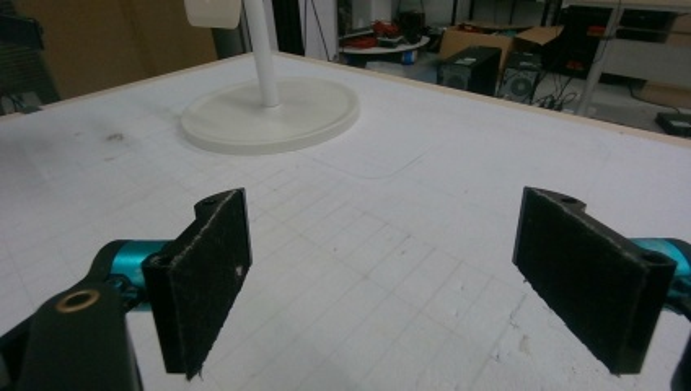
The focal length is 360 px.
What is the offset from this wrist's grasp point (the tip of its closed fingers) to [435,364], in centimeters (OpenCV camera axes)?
(3.4, 7.4, 5.6)

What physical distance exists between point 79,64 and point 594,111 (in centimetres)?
255.2

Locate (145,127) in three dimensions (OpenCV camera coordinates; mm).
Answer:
(-234, -79, 414)

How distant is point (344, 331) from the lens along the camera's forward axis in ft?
0.606

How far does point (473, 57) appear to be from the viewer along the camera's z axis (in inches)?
66.07

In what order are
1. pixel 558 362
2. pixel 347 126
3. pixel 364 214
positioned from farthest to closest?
1. pixel 347 126
2. pixel 364 214
3. pixel 558 362

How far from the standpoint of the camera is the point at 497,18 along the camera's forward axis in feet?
9.607

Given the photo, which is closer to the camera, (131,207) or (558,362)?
(558,362)

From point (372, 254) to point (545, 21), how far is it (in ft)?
10.040

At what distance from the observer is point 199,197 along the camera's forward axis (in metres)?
0.290

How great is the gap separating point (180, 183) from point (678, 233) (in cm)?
37.6

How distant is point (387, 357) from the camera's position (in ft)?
0.565

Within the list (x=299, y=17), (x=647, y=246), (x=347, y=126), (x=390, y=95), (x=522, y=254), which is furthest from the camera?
(x=299, y=17)

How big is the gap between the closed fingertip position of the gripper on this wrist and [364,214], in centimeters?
15.2

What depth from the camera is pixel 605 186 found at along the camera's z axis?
0.280 meters

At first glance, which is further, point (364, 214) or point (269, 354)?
point (364, 214)

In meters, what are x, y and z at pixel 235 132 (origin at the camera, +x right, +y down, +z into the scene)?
(-0.113, -0.064, 0.366)

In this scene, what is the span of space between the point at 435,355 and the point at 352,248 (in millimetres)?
86

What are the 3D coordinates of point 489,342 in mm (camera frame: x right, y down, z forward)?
(72, 74, 176)

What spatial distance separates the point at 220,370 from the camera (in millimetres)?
170

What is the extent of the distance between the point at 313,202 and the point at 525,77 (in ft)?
5.270

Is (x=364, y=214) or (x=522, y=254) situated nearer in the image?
(x=522, y=254)

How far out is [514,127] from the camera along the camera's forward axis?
37.2cm

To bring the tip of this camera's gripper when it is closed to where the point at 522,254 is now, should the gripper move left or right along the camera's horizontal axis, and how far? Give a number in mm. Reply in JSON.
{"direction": "right", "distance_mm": 43}

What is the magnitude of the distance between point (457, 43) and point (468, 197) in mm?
2513

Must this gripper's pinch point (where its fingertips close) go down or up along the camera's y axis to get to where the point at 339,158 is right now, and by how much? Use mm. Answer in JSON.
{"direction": "up", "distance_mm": 40}

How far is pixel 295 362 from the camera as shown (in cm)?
17.2
